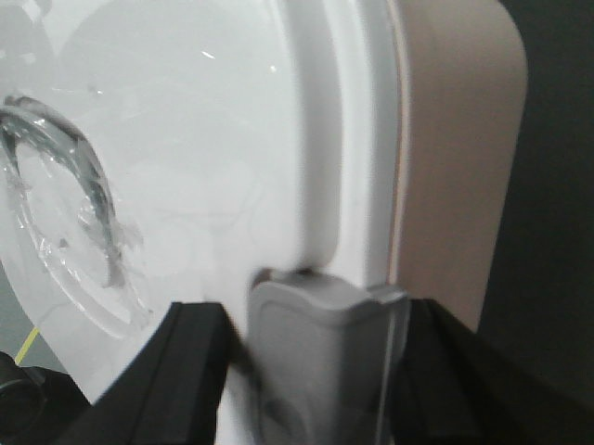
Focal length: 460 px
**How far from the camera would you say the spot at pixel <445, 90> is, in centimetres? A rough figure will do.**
Around 9 cm.

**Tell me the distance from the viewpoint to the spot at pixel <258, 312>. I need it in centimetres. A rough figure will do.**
The spot at pixel <258, 312> sits about 10 cm away.

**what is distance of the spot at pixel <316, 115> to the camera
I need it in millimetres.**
Depth: 80 mm.

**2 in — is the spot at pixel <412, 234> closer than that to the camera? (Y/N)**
N

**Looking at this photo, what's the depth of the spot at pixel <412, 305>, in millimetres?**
97 mm from the camera.

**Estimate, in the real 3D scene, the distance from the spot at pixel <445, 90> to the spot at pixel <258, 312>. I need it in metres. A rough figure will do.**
Just about 0.06 m.

